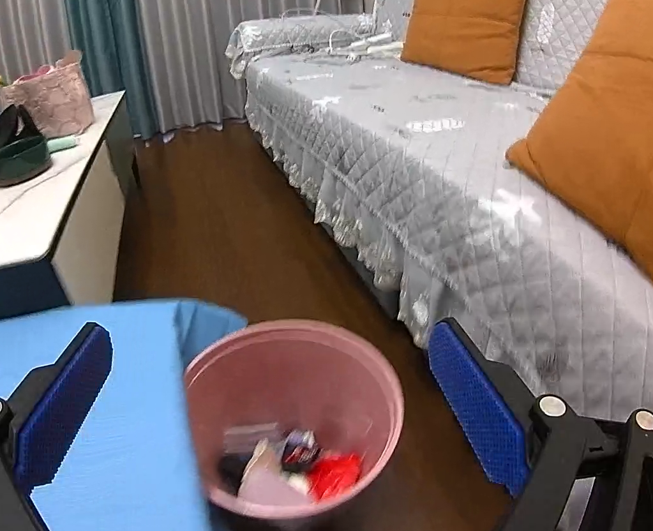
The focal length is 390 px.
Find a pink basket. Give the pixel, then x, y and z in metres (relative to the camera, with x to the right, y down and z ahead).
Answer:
[52, 100], at (-0.659, -0.391, 0.720)

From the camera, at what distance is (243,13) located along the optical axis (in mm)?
1845

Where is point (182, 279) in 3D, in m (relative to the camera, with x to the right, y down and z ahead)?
(-0.389, 0.044, 1.016)

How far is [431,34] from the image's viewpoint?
114.7 centimetres

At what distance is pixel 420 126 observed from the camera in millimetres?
676

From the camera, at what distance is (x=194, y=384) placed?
440 mm

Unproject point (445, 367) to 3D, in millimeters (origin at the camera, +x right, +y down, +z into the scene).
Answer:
(36, 31, 111)

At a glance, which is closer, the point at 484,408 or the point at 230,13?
the point at 484,408

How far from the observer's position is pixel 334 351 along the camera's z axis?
48.9 cm

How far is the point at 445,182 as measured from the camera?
1.716 ft

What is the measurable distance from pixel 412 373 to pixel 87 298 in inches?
23.95

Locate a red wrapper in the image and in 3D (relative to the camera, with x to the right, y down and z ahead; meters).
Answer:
(336, 473), at (0.023, 0.282, 0.479)

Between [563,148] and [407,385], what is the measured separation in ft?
1.676

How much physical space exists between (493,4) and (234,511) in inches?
51.81

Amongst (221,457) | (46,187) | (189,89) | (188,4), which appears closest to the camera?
(221,457)

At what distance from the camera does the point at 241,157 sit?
1.709 metres

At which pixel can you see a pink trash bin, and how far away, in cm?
(336, 362), 49.4 cm

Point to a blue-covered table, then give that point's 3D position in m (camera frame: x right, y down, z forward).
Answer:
[116, 438], at (-0.194, 0.176, 0.315)

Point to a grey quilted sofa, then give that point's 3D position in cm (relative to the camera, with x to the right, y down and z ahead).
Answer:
[493, 157], at (26.5, -15.9, 55.9)

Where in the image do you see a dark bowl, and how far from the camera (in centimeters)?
(20,164), 55.6 centimeters

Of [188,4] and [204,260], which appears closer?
[204,260]

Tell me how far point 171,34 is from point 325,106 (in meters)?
1.522

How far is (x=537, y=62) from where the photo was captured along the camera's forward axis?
923 mm
